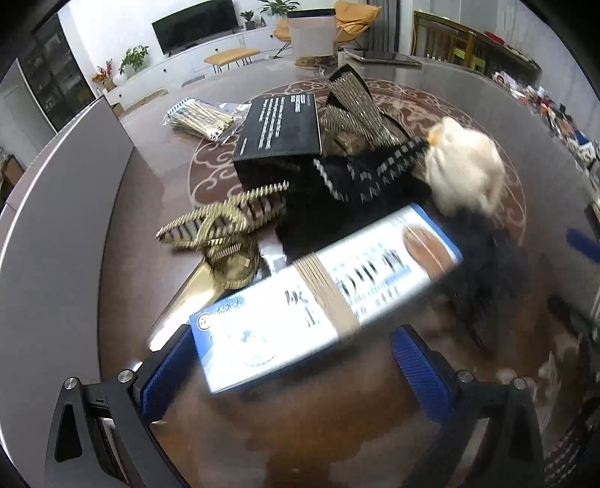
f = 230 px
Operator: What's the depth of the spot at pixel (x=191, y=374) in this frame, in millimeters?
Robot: 121
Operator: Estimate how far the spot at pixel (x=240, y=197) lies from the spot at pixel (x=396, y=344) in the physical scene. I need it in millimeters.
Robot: 126
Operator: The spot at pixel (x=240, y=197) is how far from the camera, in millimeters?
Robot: 141
